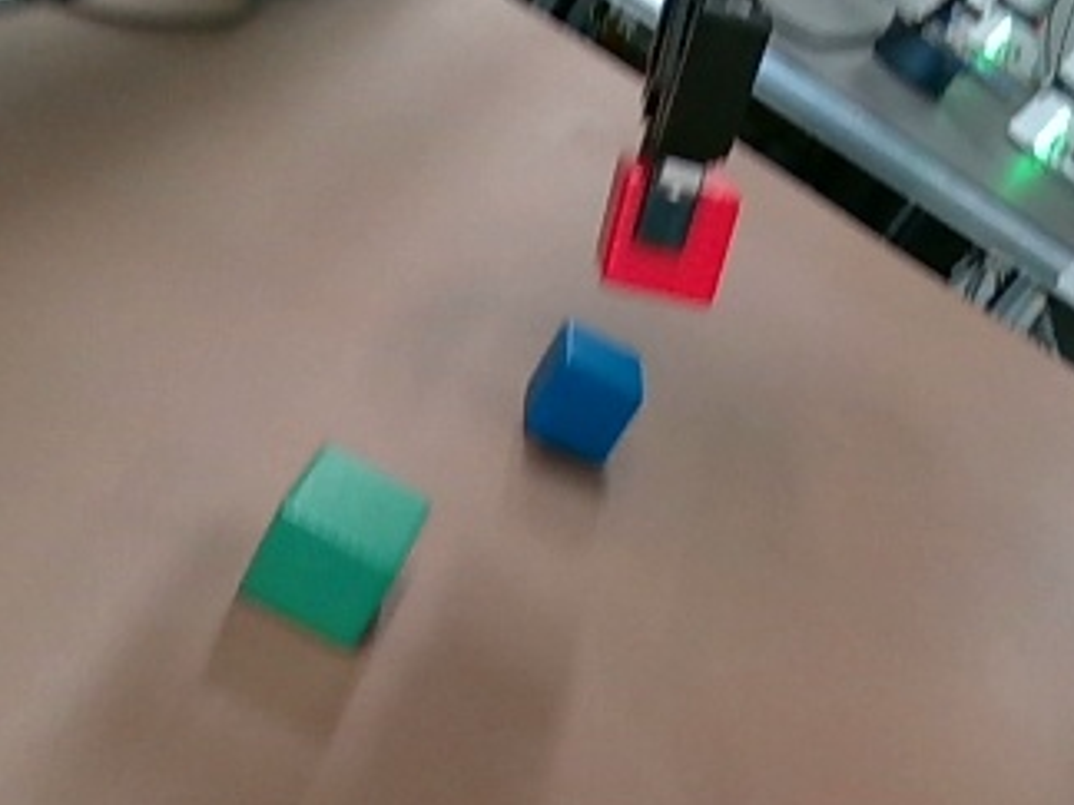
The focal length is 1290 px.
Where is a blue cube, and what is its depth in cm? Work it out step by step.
Pixel: (581, 392)
Edges: (550, 455), (615, 339)
Size in pixels = √((615 - 550)² + (455 - 339)²) = 133 px
Real size ≈ 7.4 cm
Distance from the camera = focal length · real size / size in pixels = 1290 · 7.4 / 133 = 71.8 cm
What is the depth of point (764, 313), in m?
1.081
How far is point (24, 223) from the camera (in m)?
0.616
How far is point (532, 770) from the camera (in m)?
0.519
